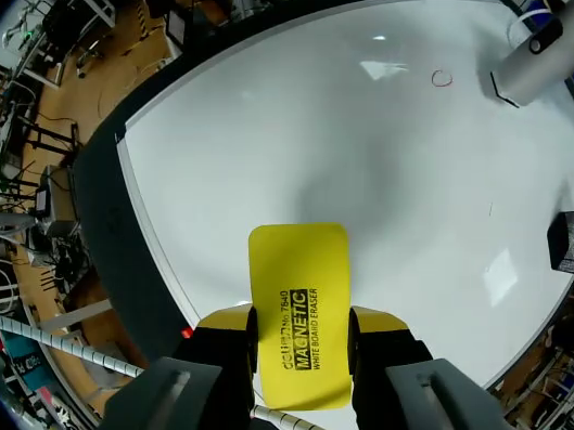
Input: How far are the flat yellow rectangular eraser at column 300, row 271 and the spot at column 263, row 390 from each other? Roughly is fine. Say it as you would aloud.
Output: three inches
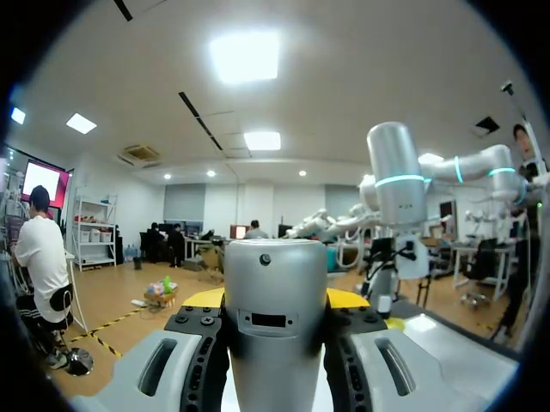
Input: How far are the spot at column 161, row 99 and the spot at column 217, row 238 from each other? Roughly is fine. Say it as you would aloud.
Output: one hundred forty-six inches
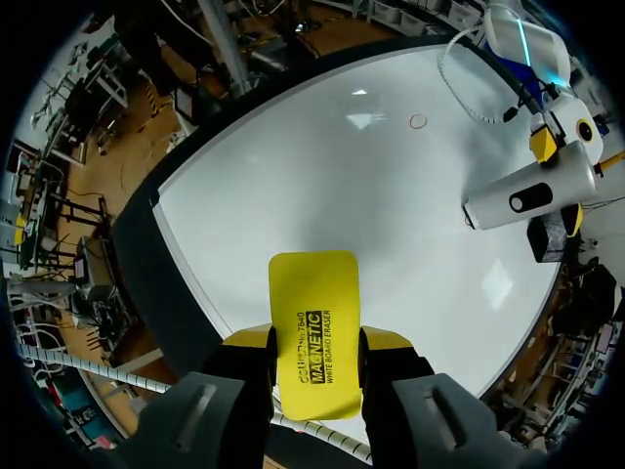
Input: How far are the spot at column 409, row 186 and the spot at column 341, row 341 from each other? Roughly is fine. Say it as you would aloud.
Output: eight inches
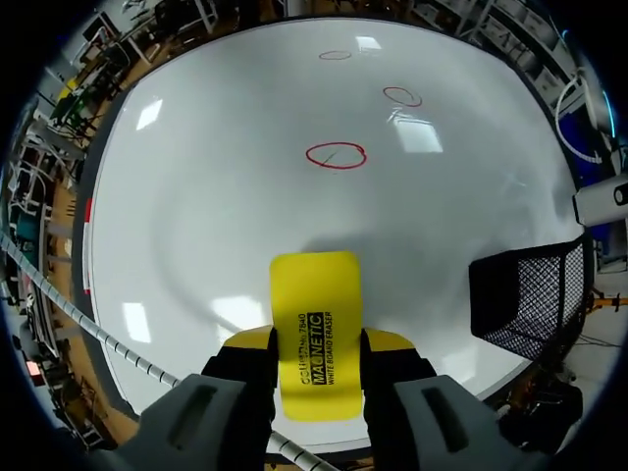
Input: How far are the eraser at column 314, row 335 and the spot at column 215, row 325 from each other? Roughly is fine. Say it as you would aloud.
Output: four inches
